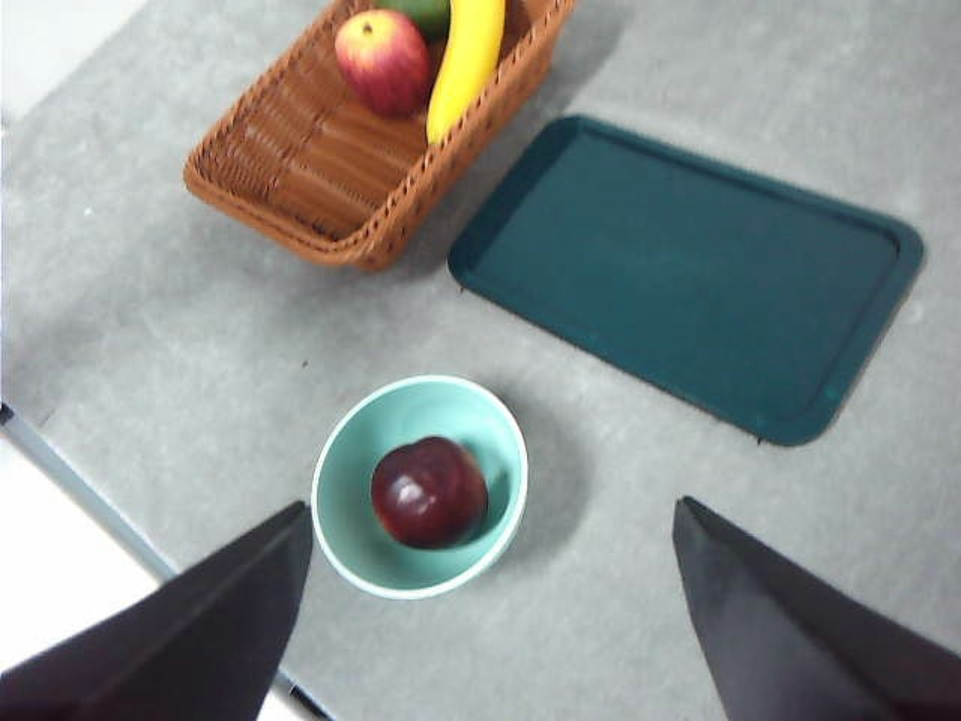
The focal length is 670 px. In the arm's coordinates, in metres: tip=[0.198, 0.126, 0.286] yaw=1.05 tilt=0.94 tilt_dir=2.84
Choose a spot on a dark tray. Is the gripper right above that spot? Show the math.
Dark tray: at (745, 292)
Spot straight below the gripper: (636, 678)
Gap right in the picture ≈ 0.089 m
Gap up in the picture ≈ 0.211 m
Picture right, in the arm's axes = (cos(yaw), sin(yaw)) = (cos(1.05), sin(1.05)) = (0.498, 0.867)
Picture up, in the arm's axes = (-sin(yaw), cos(yaw)) = (-0.867, 0.498)
Move = gap right × picture right + gap up × picture up = 0.089 × (0.498, 0.867) + 0.211 × (-0.867, 0.498) = (-0.139, 0.182) m
Goal = tip + move = (0.198, 0.126) + (-0.139, 0.182) = (0.059, 0.308) m
Length of the move = √((-0.139)² + 0.182²) = 0.229 m
Lined up (within 0.02 m)? 0.229 ≥ 0.02, so no
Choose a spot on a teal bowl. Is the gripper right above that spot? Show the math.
Teal bowl: at (418, 406)
Spot straight below the gripper: (636, 678)
Gap right in the picture ≈ -0.108 m
Gap up in the picture ≈ 0.142 m
Picture right, in the arm's axes = (cos(yaw), sin(yaw)) = (cos(1.05), sin(1.05)) = (0.498, 0.867)
Picture up, in the arm's axes = (-sin(yaw), cos(yaw)) = (-0.867, 0.498)
Move = gap right × picture right + gap up × picture up = -0.108 × (0.498, 0.867) + 0.142 × (-0.867, 0.498) = (-0.177, -0.023) m
Goal = tip + move = (0.198, 0.126) + (-0.177, -0.023) = (0.021, 0.103) m
Length of the move = √((-0.177)² + (-0.023)²) = 0.178 m
Lined up (within 0.02 m)? 0.178 ≥ 0.02, so no
